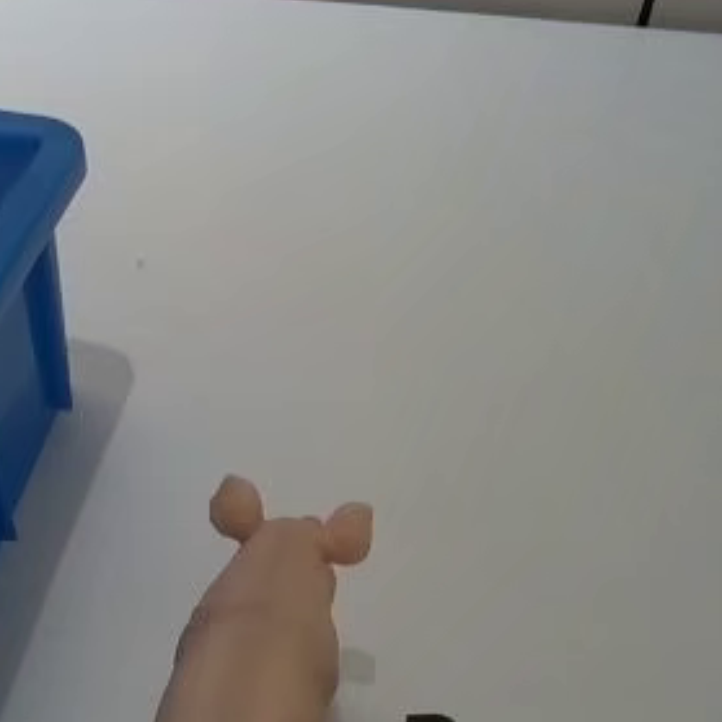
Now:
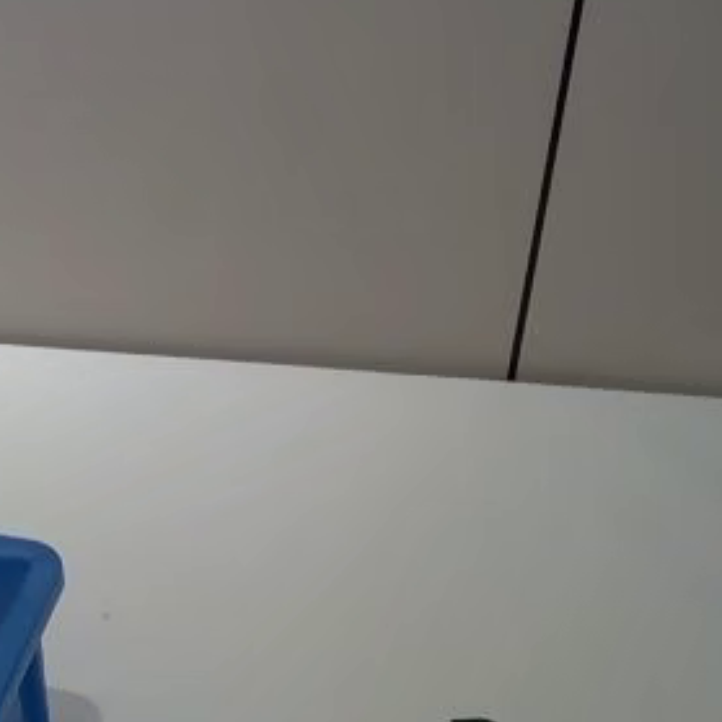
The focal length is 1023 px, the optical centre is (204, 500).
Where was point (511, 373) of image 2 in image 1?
[643, 19]
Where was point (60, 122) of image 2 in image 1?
out of view
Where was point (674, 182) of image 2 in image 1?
out of view
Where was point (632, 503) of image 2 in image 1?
out of view
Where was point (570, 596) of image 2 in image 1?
out of view
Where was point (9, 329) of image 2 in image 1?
out of view
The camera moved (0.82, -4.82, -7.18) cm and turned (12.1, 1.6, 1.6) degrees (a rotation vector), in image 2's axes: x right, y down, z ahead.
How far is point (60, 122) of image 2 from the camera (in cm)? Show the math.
Same point in image 1: out of view, so can't triangulate
Depth by eye ≈ 51.4 cm
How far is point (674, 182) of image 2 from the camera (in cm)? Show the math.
Same point in image 1: out of view, so can't triangulate
Depth by eye ≈ 48.2 cm
